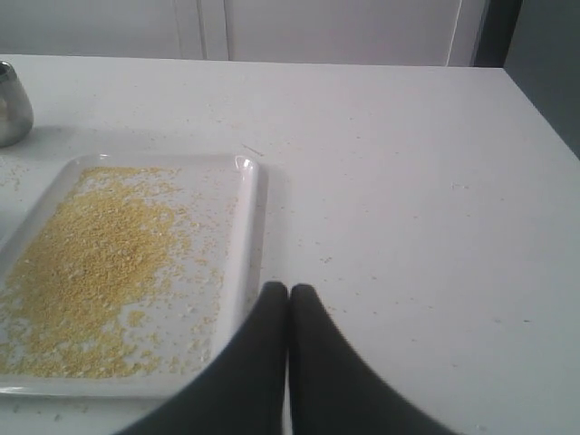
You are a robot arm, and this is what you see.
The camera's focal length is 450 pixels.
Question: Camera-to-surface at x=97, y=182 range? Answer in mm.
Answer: 441 mm

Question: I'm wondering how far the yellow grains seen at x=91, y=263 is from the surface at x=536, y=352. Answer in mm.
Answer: 322 mm

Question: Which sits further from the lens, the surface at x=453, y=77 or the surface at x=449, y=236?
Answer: the surface at x=453, y=77

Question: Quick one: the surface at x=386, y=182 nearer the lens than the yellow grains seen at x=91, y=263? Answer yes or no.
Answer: no

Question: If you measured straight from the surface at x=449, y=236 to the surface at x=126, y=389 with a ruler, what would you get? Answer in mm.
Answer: 268 mm

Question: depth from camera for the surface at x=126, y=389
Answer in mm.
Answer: 270 mm

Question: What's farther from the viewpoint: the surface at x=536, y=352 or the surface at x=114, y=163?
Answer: the surface at x=114, y=163

